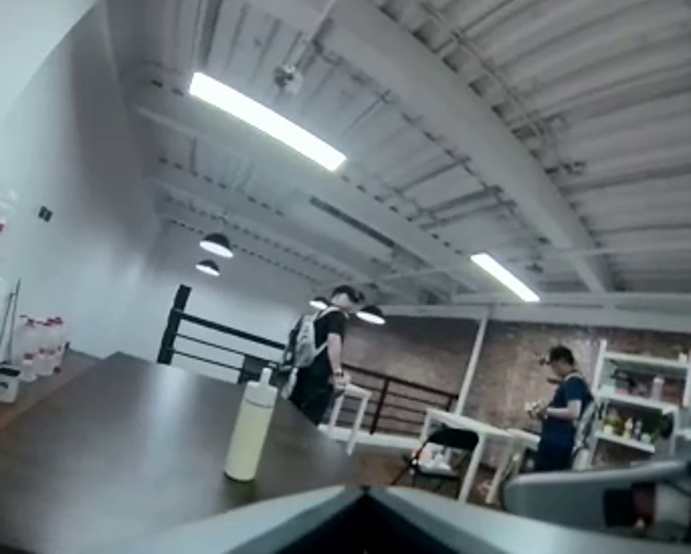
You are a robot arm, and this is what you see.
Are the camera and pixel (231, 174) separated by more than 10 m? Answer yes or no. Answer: No.
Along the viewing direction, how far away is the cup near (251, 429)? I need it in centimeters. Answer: 47.4 cm.
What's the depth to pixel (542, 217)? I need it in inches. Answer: 87.4 in.
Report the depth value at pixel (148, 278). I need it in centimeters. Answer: 489.8 cm.
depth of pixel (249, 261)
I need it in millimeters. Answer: 5387 mm.
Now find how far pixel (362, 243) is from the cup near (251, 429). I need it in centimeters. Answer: 387.5 cm.
